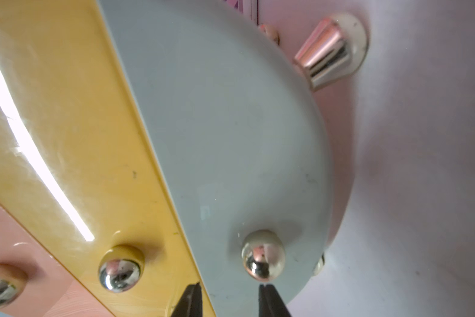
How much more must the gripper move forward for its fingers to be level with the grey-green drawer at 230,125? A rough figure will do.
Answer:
Ignoring sideways offset, the grey-green drawer at 230,125 is ahead of the fingertips along the gripper's pointing direction by 1 cm.
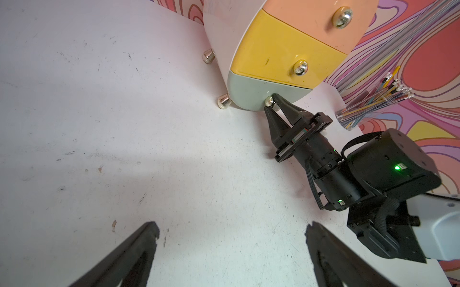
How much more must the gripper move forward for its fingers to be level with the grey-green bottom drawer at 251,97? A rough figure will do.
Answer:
Ignoring sideways offset, the grey-green bottom drawer at 251,97 is ahead of the fingertips along the gripper's pointing direction by 24 cm.
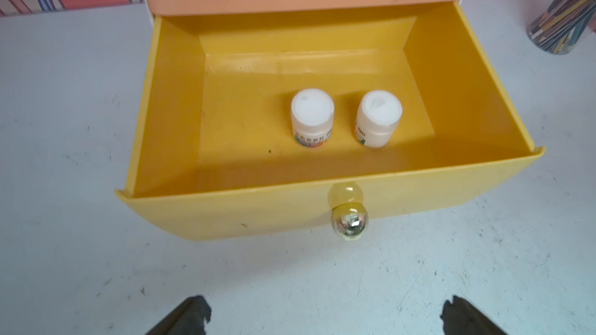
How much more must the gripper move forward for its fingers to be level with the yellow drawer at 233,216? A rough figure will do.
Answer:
Ignoring sideways offset, the yellow drawer at 233,216 is ahead of the fingertips along the gripper's pointing direction by 6 cm.
